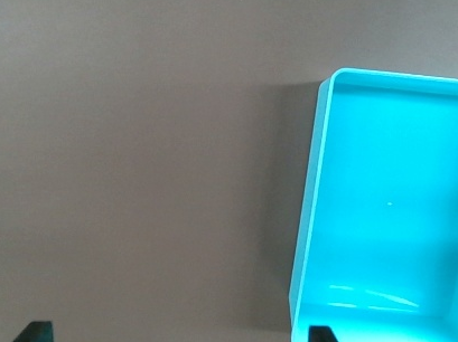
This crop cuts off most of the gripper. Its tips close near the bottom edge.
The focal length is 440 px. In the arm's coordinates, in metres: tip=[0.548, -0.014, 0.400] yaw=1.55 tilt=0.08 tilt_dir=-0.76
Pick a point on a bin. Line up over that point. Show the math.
Bin: at (310, 206)
Spot straight below the gripper: (217, 167)
Gap right in the picture ≈ 0.107 m
Gap up in the picture ≈ -0.032 m
Picture right, in the arm's axes = (cos(yaw), sin(yaw)) = (cos(1.55), sin(1.55)) = (0.021, 1.000)
Picture up, in the arm's axes = (-sin(yaw), cos(yaw)) = (-1.000, 0.021)
Move = gap right * picture right + gap up * picture up = 0.107 * (0.021, 1.000) + (-0.032) * (-1.000, 0.021) = (0.034, 0.106) m
New position = tip + move = (0.548, -0.014) + (0.034, 0.106) = (0.582, 0.092) m
Length of the move = sqrt(0.034^2 + 0.106^2) = 0.111 m
Already lined up (within 0.02 m)? 0.111 >= 0.02, so no
